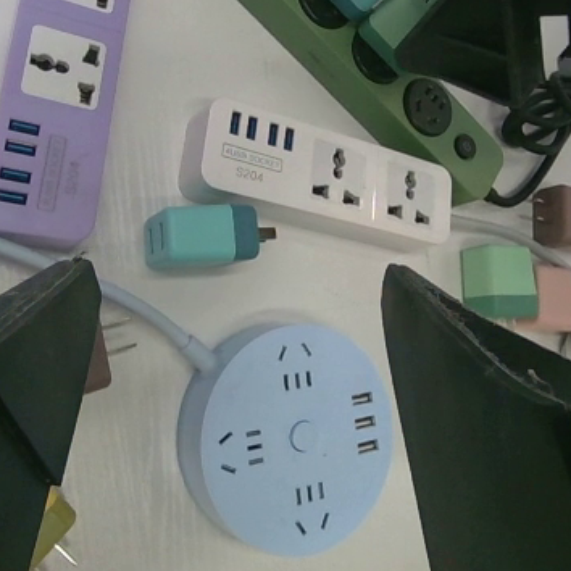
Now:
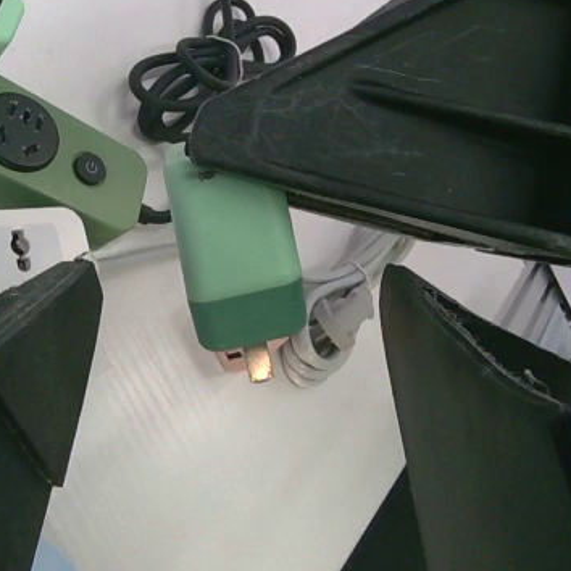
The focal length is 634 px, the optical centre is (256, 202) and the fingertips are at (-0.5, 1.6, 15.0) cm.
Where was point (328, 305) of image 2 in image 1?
out of view
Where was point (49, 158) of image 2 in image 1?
[441, 131]
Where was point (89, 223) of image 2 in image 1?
[455, 184]
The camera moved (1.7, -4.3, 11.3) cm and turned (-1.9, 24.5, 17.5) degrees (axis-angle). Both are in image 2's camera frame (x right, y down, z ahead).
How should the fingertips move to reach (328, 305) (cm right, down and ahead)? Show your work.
In image 1: out of view, so can't triangulate
Depth ≈ 37.2 cm
Right of the camera = (x − centre x) × depth ÷ focal length = (328 − 256) × 37.2 ÷ 634 = 4.2 cm
Down from the camera = (y − centre y) × depth ÷ focal length = (305 − 202) × 37.2 ÷ 634 = 6.0 cm
Offset = (right, down, depth) − fingertips = (4.2, 6.0, 37.2) − (-0.5, 1.6, 15.0) = (4.7, 4.4, 22.2) cm
Would closing now pinch that exact spot? no
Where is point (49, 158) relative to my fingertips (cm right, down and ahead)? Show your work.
In image 1: (441, 131)
Lens distortion: small
With the camera's turn undone = (441, 131) rotated by (1.9, -24.5, -17.5) degrees = (136, 101)
Parallax in x = 136 − 49 = 87 px
Pixels from centre = 136 − 256 = -120 px
Depth = (focal length × move right − pixels from centre × move ahead) ÷ parallax = (634 × 1.7 − (-120) × 11.3) ÷ 87 = (1077.8 − (-1356)) ÷ 87 = 2433.8 ÷ 87 = 28.0 cm
Right of the camera = (x − centre x) × depth ÷ focal length = (49 − 256) × 28.0 ÷ 634 = -9.1 cm
Down from the camera = (y − centre y) × depth ÷ focal length = (158 − 202) × 28.0 ÷ 634 = -1.9 cm
Offset = (right, down, depth) − fingertips = (-9.1, -1.9, 28.0) − (-0.5, 1.6, 15.0) = (-8.6, -3.5, 13.0) cm
Would closing now pinch that exact spot? no
